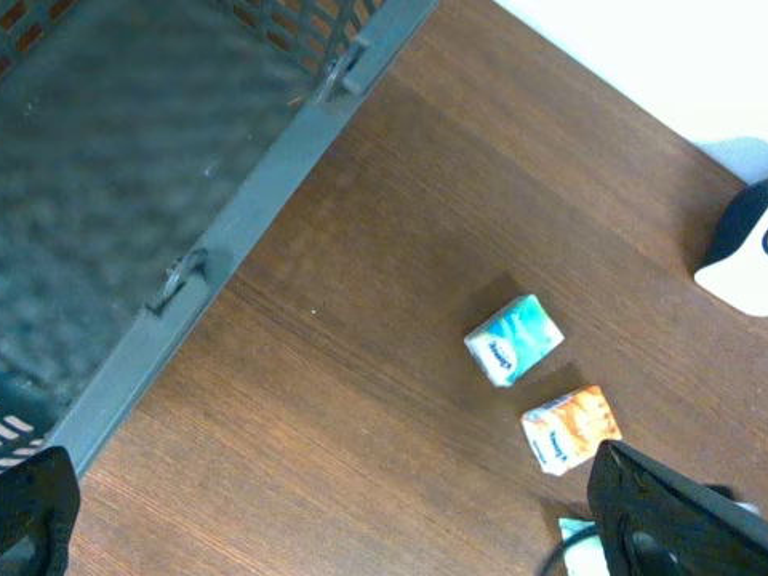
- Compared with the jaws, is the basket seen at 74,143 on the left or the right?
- left
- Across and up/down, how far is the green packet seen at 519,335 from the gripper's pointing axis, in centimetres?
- right: 16 centimeters / down: 17 centimeters
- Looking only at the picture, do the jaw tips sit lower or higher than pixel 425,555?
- higher
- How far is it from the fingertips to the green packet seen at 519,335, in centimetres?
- roughly 40 centimeters
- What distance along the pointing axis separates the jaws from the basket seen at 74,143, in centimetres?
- roughly 36 centimeters
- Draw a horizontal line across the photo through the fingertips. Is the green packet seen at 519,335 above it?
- yes
